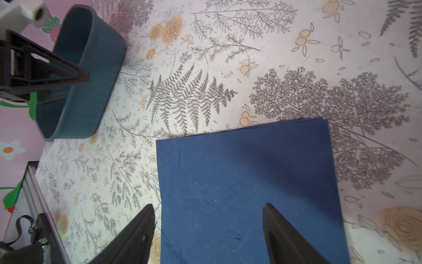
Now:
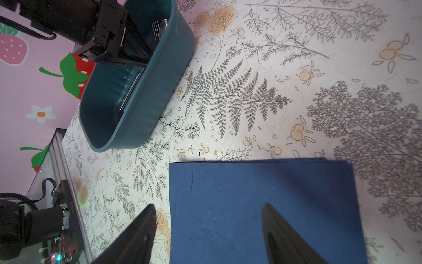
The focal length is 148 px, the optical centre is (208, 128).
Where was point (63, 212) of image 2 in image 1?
[43, 247]
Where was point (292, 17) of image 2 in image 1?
[229, 20]
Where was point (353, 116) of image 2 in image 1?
[284, 96]
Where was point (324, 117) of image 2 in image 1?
[263, 102]
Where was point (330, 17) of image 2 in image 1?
[257, 16]
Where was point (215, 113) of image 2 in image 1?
[177, 116]
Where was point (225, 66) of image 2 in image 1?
[181, 71]
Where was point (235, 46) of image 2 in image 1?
[187, 52]
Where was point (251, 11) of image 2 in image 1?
[196, 19]
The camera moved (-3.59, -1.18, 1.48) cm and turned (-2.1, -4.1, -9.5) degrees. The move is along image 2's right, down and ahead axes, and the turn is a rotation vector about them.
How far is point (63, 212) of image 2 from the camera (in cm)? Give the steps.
Same point in image 1: (43, 247)
Lens distortion: small, but non-square pixels can throw off triangulation
Estimated depth ~ 34.4 cm
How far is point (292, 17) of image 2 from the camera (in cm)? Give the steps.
Same point in image 1: (229, 20)
Lens distortion: small, but non-square pixels can throw off triangulation
Estimated depth ~ 17.6 cm
